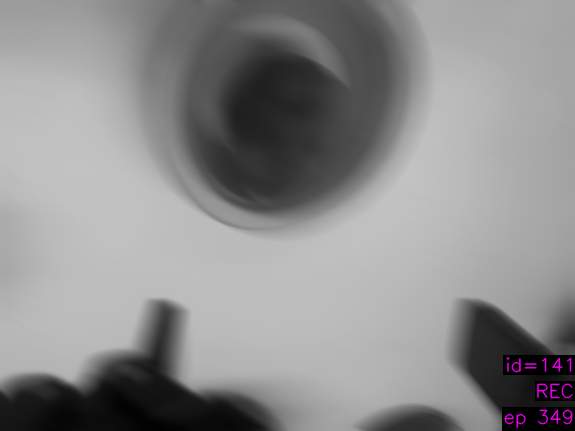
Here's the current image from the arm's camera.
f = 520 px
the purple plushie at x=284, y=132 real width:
6 cm
